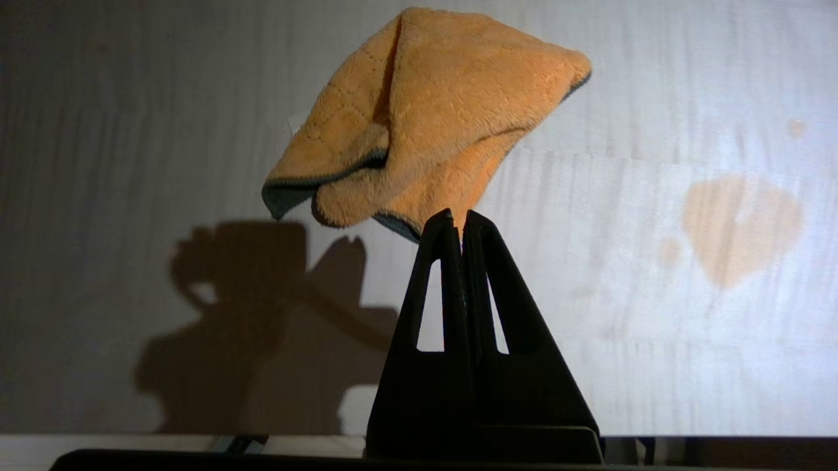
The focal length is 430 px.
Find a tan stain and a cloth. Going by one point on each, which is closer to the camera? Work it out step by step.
Tan stain: at (739, 226), depth ≈ 33.4 cm
Cloth: at (425, 117), depth ≈ 22.0 cm
Compare the depths: 22.0 < 33.4
Closer to the camera: cloth
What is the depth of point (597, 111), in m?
0.313
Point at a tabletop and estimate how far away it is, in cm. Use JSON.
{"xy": [655, 366], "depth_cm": 32.6}
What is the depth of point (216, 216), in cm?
27.6
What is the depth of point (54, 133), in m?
0.262
